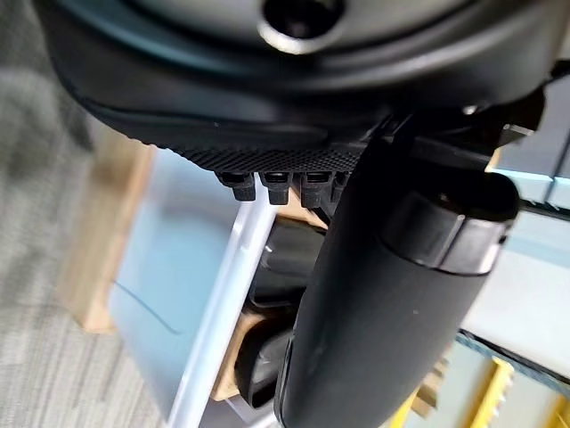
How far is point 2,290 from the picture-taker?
1.608ft

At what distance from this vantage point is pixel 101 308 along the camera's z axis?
0.488 m

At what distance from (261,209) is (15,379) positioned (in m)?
0.702

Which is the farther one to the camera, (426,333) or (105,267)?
(105,267)

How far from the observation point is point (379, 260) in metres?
0.061

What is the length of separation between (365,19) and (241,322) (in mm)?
411

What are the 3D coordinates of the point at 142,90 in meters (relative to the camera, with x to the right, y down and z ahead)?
(-0.029, -0.025, 0.050)

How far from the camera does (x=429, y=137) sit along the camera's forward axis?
56 millimetres

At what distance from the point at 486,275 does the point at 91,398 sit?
97.2 cm

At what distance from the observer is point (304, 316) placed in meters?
0.086

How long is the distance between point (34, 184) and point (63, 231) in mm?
103

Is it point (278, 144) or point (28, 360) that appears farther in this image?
point (28, 360)

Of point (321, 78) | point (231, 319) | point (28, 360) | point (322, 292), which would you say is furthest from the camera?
point (28, 360)

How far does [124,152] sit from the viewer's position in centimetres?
51.8

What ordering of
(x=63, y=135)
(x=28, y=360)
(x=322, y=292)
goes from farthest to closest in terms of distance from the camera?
(x=28, y=360)
(x=63, y=135)
(x=322, y=292)

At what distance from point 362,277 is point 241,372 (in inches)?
15.99

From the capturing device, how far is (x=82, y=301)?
50.4 centimetres

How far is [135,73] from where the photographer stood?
0.157 ft

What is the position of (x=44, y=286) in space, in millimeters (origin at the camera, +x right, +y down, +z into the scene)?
(-511, 124, 541)

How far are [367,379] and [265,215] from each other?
233mm

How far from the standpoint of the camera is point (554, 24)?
0.038m

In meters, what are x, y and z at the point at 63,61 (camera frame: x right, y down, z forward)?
(-0.042, -0.030, 0.048)

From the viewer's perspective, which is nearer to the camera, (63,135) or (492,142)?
(492,142)
